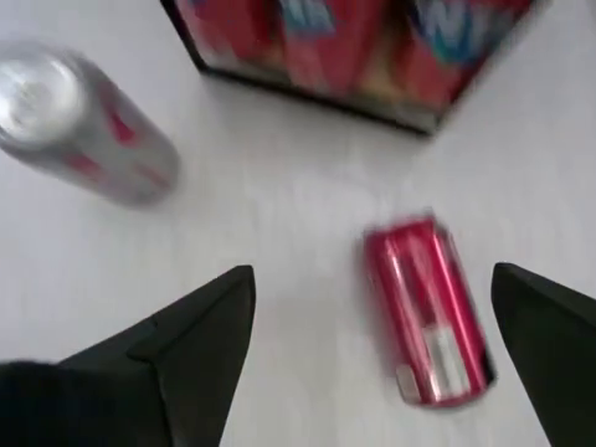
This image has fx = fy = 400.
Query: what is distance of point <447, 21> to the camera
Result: 7.3 inches from the camera.
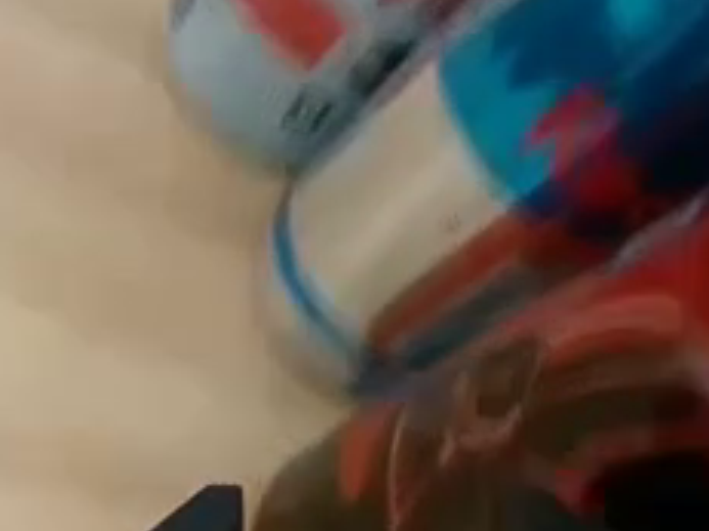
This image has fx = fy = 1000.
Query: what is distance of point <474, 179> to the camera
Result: 6.5 inches from the camera.
